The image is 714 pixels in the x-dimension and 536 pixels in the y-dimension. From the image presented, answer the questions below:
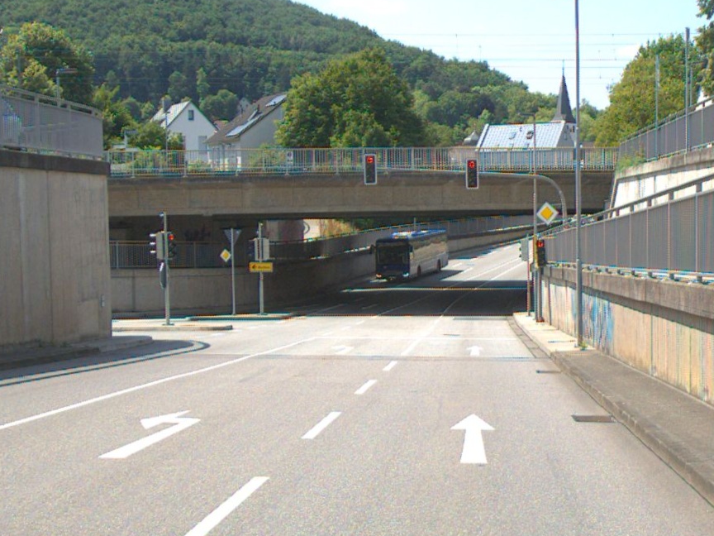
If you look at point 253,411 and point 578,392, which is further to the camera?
point 578,392

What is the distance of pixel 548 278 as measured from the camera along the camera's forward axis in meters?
49.5

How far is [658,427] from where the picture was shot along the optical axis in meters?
13.4

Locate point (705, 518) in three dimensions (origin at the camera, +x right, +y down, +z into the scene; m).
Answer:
(2.36, 1.62, 8.84)

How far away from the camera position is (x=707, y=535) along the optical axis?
8.16 m

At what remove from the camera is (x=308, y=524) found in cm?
877

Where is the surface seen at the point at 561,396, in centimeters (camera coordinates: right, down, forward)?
(296, 177, 1913)

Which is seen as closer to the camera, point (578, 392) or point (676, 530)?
point (676, 530)

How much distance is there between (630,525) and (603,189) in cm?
6140

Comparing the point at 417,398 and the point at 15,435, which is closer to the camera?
the point at 15,435

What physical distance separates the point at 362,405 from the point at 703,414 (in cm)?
487

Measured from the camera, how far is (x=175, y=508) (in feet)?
30.8

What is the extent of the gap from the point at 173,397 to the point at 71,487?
8673 mm

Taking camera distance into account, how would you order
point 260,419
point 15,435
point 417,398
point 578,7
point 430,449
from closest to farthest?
point 430,449 < point 15,435 < point 260,419 < point 417,398 < point 578,7

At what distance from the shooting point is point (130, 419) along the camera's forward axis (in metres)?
15.9

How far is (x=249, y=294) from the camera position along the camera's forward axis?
240 feet

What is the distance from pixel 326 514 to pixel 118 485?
86.8 inches

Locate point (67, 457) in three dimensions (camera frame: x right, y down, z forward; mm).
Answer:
(-2574, 1616, 12230)

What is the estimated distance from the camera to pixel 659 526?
8.52 metres

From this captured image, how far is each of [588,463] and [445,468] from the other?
1.36m

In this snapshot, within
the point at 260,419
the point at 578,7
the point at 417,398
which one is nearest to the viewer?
the point at 260,419

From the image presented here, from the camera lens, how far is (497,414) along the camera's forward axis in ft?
54.1

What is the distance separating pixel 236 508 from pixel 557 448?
4.57 metres
